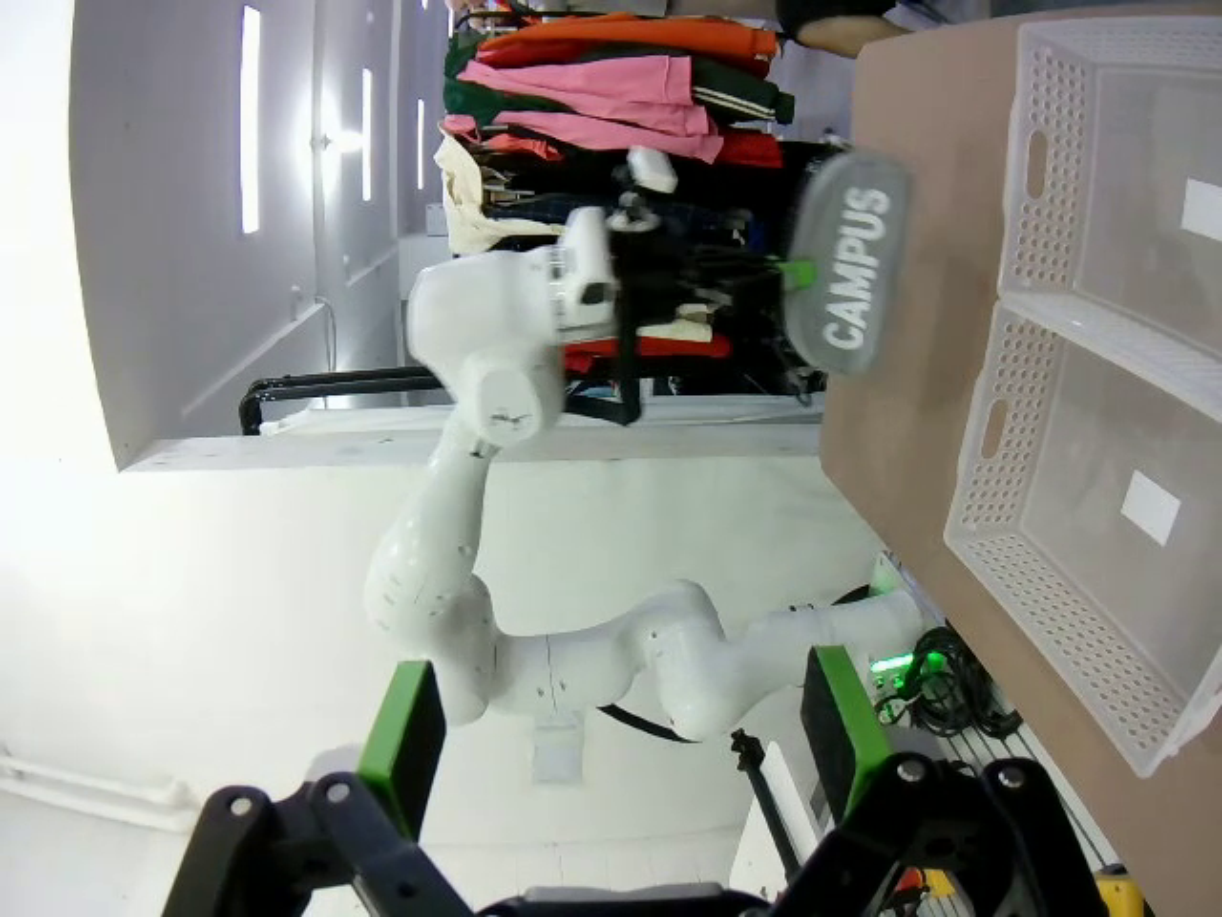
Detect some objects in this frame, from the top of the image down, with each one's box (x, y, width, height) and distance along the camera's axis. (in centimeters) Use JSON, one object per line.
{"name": "orange garment", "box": [481, 13, 298, 63], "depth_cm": 152.9}
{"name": "white plastic basket", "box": [945, 17, 277, 759], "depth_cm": 45.0}
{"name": "dark green garment", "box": [443, 31, 128, 95], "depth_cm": 158.5}
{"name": "red garment", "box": [475, 40, 125, 29], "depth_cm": 152.1}
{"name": "pink garment", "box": [458, 55, 256, 81], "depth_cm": 148.6}
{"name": "pink garment", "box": [495, 111, 229, 53], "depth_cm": 149.9}
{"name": "red garment", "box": [714, 128, 69, 40], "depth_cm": 161.8}
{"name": "red garment", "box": [483, 134, 80, 28], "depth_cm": 152.2}
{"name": "cream garment", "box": [433, 136, 130, 120], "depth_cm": 171.2}

